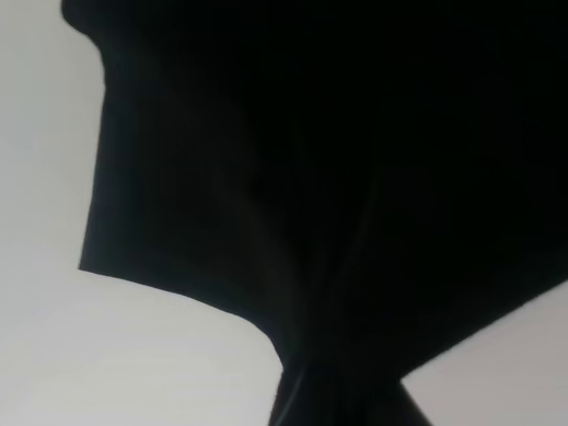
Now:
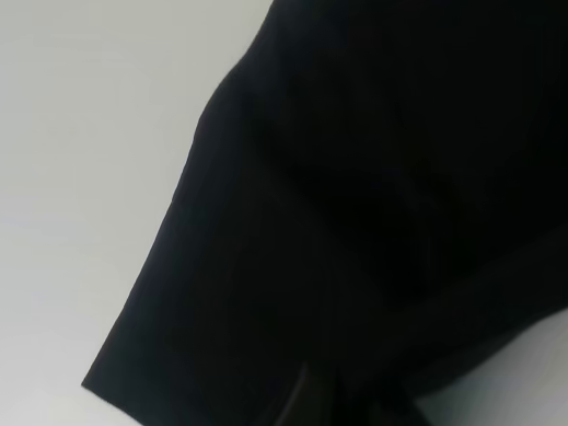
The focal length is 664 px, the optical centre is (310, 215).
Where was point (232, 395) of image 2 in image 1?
[172, 277]
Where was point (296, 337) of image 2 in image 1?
[207, 214]
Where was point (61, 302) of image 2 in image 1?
[7, 244]
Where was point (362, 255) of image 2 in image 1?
[239, 128]
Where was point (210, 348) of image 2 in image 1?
[142, 245]
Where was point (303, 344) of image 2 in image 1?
[215, 217]
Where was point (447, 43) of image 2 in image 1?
out of view
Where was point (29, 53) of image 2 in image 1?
out of view
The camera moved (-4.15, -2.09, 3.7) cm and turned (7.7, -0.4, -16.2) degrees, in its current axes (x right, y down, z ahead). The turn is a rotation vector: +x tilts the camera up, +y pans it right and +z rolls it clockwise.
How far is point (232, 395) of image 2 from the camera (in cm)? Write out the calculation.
In image 1: (172, 277)
Lens distortion: small
With the camera's turn undone = (172, 277) rotated by (-7.7, 0.4, 16.2) degrees = (150, 326)
Shift in x = 150 - 232 = -82 px
Pixels from centre = 150 - 310 = -160 px
Depth = (focal length × move right - pixels from centre × move ahead) / shift = (664 × (-4.15) - (-160) × 3.7) / (-82) = (-2755.6 - (-592)) / (-82) = -2163.6 / (-82) = 26.4 cm
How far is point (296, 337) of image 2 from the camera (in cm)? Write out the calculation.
In image 1: (207, 214)
Lens distortion: small
With the camera's turn undone = (207, 214) rotated by (-7.7, 0.4, 16.2) degrees = (203, 274)
Shift in x = 203 - 296 = -93 px
Pixels from centre = 203 - 310 = -107 px
Depth = (focal length × move right - pixels from centre × move ahead) / shift = (664 × (-4.15) - (-107) × 3.7) / (-93) = (-2755.6 - (-395.9)) / (-93) = -2359.7 / (-93) = 25.4 cm
